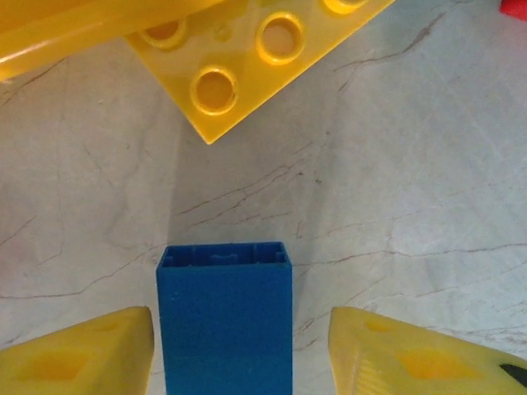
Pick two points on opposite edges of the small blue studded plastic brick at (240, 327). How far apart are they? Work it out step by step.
Actual span ≈ 3.1 cm
Edges: (161, 331), (291, 326)
Span in the image = √((291 − 161)² + (331 − 326)²) = 130 px
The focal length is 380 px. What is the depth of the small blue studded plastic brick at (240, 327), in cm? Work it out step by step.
Depth = focal length × actual span ÷ span in the image = 380 × 3.1 ÷ 130 = 9.1 cm
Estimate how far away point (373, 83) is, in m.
0.095
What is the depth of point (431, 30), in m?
0.093
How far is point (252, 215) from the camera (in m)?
0.101
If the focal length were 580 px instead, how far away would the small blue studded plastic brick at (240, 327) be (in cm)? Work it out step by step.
Depth = focal length × actual span ÷ span in the image = 580 × 3.1 ÷ 130 = 13.8 cm
